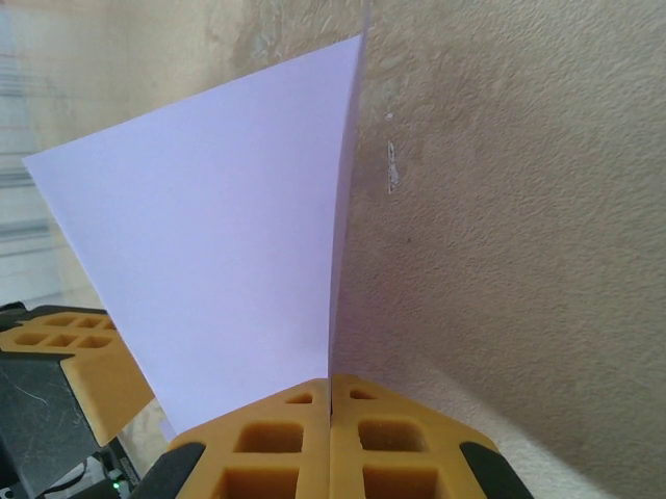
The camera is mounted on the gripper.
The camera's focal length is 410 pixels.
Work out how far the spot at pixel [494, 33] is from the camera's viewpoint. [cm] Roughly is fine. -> Roughly 8cm.
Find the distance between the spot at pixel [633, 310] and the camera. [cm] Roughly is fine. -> 7cm.
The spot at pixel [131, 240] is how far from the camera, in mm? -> Estimated at 107mm.
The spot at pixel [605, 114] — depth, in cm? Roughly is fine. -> I'd estimate 7cm.
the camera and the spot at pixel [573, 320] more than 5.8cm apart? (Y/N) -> Y
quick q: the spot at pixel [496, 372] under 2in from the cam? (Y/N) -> N
